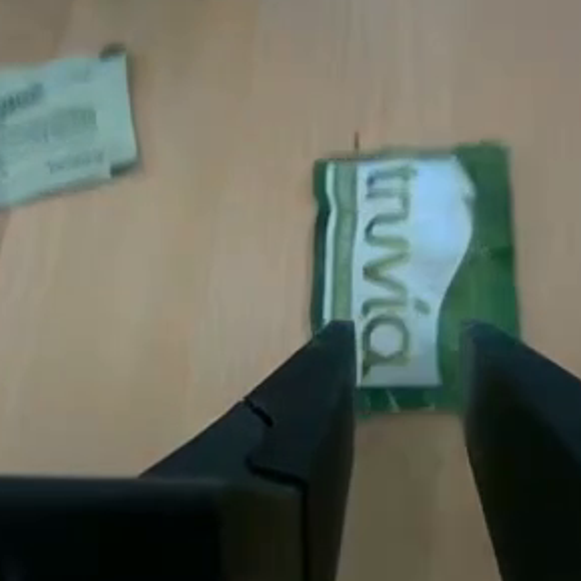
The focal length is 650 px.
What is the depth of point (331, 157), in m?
0.13
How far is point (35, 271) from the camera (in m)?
0.13
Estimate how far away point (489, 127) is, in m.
0.13
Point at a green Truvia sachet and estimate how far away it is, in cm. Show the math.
Position in the image: (413, 237)
Endpoints: (404, 151), (420, 409)
Span in the image = √((420 − 404)² + (409 − 151)²) = 258 px
Actual span ≈ 5.1 cm
Depth = focal length × actual span / span in the image = 650 × 5.1 / 258 = 12.8 cm
